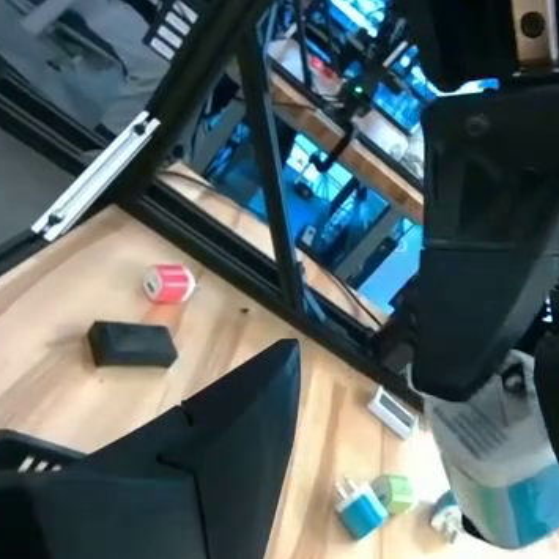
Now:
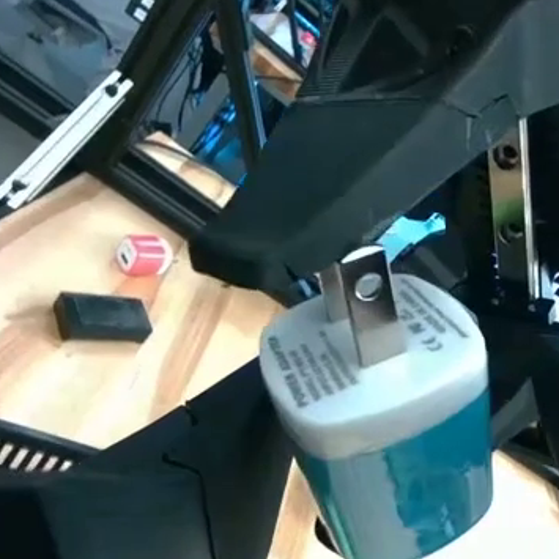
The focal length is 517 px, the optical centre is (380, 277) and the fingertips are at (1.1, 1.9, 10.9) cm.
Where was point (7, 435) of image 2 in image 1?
[54, 456]
